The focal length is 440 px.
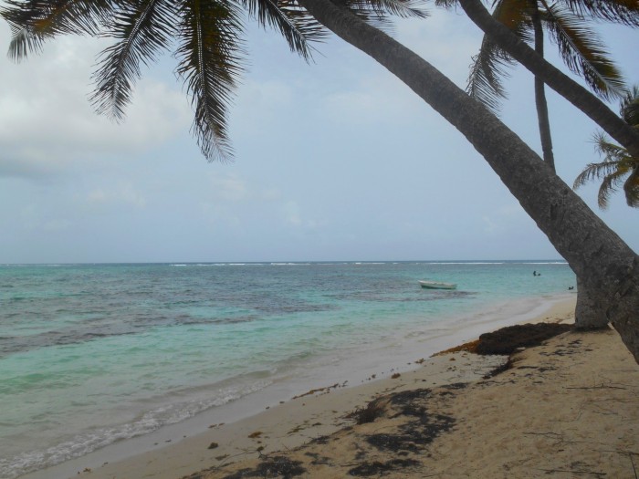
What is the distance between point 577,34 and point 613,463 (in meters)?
5.94

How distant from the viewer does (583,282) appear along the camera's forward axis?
2342mm

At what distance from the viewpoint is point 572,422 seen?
12.4 ft

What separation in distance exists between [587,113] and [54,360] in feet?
34.8

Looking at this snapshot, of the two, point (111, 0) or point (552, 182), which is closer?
point (552, 182)

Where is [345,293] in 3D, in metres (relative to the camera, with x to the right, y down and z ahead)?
(1.70, 3.52, 28.83)

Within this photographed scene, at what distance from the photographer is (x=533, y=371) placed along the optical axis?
5.68 meters

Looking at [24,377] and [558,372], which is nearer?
[558,372]

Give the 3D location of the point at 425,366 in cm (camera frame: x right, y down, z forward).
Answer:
(187, 224, 778)

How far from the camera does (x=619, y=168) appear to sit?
16375 mm

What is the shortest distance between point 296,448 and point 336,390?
2861mm

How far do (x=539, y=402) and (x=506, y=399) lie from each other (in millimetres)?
341

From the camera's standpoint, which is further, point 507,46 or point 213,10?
point 213,10

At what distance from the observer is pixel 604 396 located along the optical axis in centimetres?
436

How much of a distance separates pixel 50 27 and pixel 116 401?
18.1ft

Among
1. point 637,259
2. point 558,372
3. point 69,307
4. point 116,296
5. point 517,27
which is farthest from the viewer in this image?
point 116,296

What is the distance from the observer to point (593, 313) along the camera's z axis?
7.96 m

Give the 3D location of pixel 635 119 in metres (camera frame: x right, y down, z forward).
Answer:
(7.63, -2.88, 10.65)

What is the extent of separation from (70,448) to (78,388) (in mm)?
2720

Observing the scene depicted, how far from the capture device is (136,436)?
5.52 meters

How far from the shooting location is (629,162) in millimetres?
15375

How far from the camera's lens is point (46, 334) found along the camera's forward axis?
13.1 meters

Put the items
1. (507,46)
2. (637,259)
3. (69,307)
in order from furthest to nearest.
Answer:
(69,307), (507,46), (637,259)
